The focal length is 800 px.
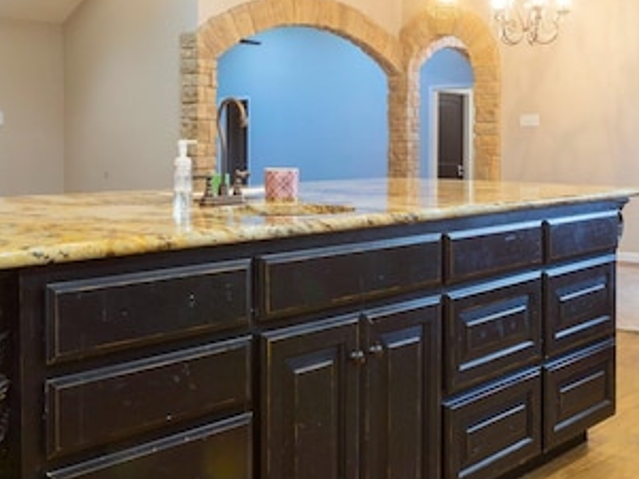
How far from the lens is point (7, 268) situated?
4.40 feet

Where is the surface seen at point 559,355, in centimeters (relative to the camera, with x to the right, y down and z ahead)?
(78, 37, 261)

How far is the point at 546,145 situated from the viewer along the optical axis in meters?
7.24

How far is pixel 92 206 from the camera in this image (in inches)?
84.3

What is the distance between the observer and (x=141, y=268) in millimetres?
1521

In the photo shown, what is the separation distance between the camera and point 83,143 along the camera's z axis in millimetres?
7827

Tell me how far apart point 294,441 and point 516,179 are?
605cm

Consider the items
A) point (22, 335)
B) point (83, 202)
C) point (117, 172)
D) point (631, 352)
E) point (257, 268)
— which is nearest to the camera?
point (22, 335)

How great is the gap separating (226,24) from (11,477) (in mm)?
5164

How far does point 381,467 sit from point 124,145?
5636 mm

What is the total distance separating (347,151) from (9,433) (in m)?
7.89

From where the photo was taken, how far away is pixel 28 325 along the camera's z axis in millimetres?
1395

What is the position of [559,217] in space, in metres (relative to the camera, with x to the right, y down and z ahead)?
(0.77, -0.07, 2.54)

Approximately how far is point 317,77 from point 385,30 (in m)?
1.56

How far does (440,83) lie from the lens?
944cm

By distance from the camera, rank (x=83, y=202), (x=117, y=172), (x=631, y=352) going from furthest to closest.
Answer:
(x=117, y=172)
(x=631, y=352)
(x=83, y=202)

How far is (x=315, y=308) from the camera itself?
1824mm

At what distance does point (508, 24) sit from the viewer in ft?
23.3

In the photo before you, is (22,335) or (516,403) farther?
(516,403)

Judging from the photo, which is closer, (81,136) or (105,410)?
(105,410)

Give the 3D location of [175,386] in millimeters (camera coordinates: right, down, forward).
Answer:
(-273, 278, 1588)

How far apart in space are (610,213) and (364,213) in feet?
4.10

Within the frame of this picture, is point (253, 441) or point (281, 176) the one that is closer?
point (253, 441)
